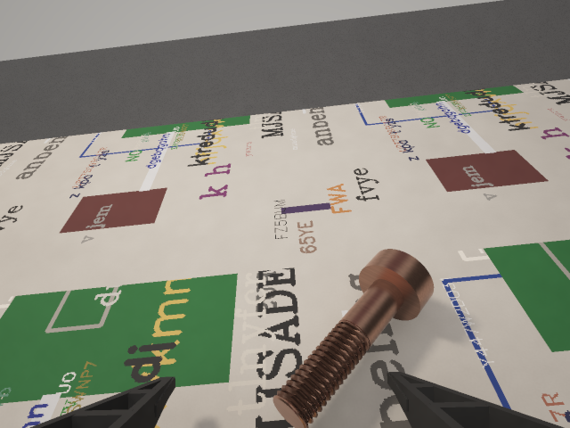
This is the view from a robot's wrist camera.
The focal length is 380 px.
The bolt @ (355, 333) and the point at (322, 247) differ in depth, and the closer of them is the bolt @ (355, 333).
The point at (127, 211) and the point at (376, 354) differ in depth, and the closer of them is the point at (376, 354).
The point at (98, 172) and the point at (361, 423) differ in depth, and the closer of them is the point at (361, 423).
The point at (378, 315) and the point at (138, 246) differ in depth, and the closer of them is the point at (378, 315).
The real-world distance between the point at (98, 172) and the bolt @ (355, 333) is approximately 26 centimeters.
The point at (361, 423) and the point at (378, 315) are 4 centimeters apart.
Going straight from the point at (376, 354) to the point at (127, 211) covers 19 centimeters.
